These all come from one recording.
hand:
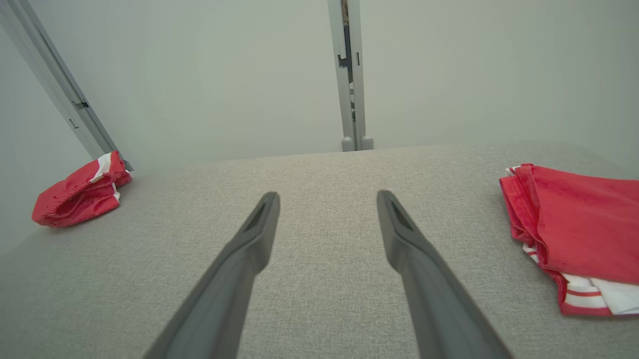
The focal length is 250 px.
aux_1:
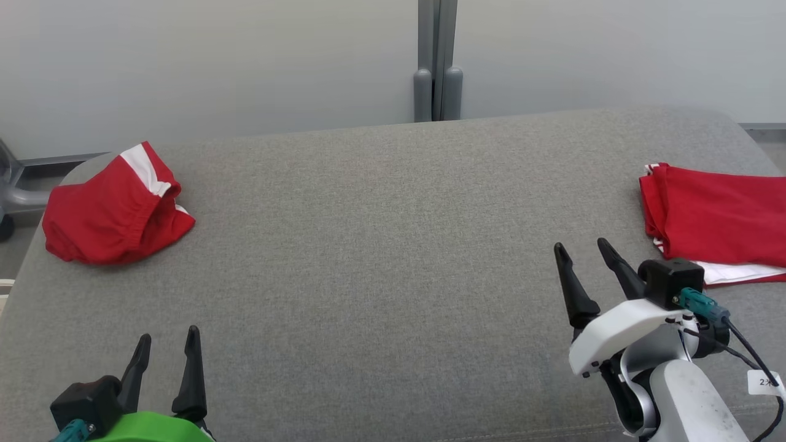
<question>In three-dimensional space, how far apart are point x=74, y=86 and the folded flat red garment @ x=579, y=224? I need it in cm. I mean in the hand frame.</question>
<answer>~139.4cm</answer>
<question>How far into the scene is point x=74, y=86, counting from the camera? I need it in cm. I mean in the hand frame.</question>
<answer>~87.8cm</answer>
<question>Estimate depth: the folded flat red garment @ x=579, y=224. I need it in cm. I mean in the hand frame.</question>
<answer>~23.5cm</answer>
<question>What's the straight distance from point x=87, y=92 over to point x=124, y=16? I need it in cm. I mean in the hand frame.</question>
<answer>~36.5cm</answer>
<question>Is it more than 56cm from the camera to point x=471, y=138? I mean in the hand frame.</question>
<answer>Yes</answer>
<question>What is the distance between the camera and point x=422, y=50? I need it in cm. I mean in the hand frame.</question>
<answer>~67.8cm</answer>
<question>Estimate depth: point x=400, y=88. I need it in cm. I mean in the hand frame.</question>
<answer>~74.7cm</answer>
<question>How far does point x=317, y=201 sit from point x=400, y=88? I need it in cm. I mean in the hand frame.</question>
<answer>~54.9cm</answer>
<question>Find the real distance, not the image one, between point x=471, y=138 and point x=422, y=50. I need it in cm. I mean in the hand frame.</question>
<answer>~32.4cm</answer>
